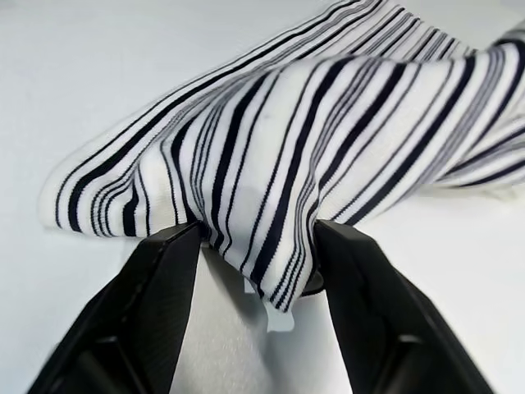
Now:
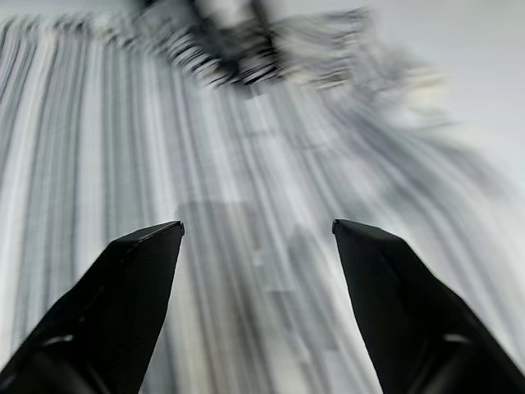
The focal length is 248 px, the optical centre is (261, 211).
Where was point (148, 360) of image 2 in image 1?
on the gripper
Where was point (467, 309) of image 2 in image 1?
on the gripper
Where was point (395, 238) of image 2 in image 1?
on the gripper
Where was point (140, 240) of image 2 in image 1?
on the gripper
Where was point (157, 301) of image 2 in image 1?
on the gripper
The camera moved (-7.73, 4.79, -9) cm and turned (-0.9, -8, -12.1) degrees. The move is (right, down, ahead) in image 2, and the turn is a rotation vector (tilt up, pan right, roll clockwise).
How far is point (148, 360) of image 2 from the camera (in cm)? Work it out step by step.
Same point in image 1: it moves with the camera, so can't triangulate
Depth by eye ≈ 7.3 cm
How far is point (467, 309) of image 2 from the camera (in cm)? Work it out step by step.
Same point in image 1: it moves with the camera, so can't triangulate
Depth by eye ≈ 5.6 cm
